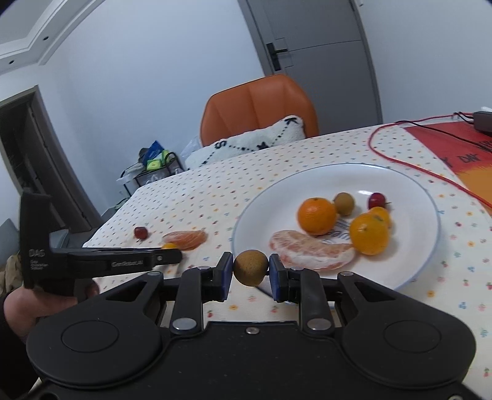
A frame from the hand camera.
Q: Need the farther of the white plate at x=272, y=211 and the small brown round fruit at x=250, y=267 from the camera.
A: white plate
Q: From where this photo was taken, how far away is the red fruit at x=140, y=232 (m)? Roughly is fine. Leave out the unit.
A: 0.36
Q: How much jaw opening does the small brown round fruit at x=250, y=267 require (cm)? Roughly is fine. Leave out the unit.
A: 2
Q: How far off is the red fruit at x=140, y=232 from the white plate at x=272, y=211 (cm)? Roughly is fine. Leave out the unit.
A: 24
